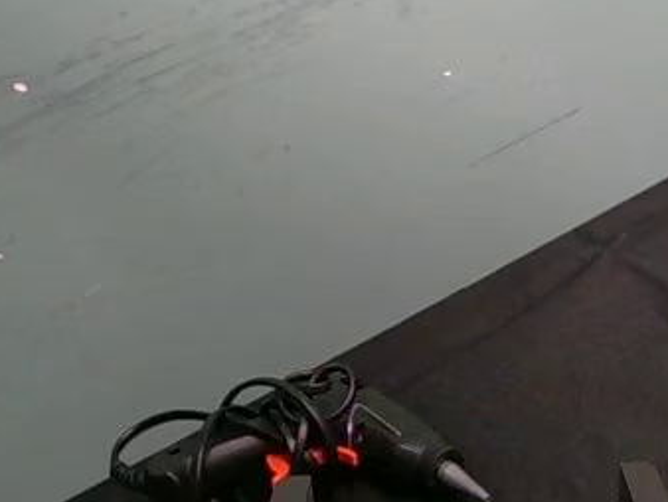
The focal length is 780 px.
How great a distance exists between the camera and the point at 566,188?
73.8 cm

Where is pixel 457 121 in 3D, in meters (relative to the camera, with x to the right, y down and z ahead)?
(0.112, -0.117, 0.692)

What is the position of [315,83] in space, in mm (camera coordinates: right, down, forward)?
(-15, -141, 656)

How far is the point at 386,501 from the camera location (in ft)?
1.082

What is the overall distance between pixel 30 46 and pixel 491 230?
1.385ft

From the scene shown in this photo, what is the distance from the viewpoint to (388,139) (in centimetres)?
68.6

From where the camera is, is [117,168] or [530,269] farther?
[117,168]

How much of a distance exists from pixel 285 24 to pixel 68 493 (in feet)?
1.524

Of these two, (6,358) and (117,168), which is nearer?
(117,168)

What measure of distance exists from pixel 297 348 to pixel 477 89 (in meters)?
0.291

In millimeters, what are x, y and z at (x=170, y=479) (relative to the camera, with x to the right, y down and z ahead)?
(-64, 91, 331)

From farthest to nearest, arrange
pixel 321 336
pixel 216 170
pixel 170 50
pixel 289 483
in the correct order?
pixel 321 336, pixel 216 170, pixel 170 50, pixel 289 483

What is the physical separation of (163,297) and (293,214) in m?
0.132

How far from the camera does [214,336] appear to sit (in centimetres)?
72.5

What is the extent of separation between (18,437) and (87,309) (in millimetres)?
134

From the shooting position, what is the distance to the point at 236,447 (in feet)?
1.123

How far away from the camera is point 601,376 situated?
0.334 m

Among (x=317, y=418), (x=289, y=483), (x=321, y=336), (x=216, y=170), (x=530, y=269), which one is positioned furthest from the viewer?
(x=321, y=336)

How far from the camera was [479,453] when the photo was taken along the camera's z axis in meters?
0.329

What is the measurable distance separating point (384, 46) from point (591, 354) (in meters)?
0.386

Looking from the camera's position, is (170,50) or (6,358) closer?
(170,50)

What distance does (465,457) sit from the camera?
0.331m

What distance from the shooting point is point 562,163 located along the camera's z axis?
28.62 inches
